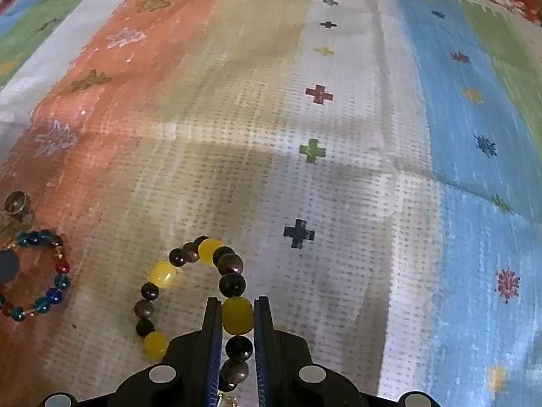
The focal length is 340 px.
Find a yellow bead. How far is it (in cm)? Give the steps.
Pixel: (236, 307)
Opposite edges: (237, 296), (237, 334)
Size in pixels = 334 - 296 = 38 px
Actual size: about 1.4 cm
Distance = focal length * actual size / size in pixels = 340 * 1.4 / 38 = 12.5 cm
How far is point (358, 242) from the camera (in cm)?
17.7
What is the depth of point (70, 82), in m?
0.253
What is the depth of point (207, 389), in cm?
7.5
